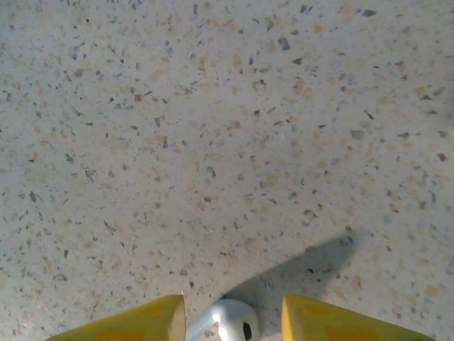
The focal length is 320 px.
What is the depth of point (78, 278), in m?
0.140
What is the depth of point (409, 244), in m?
0.107
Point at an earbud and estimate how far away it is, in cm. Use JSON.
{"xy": [235, 317], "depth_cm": 11.1}
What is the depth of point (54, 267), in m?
0.142
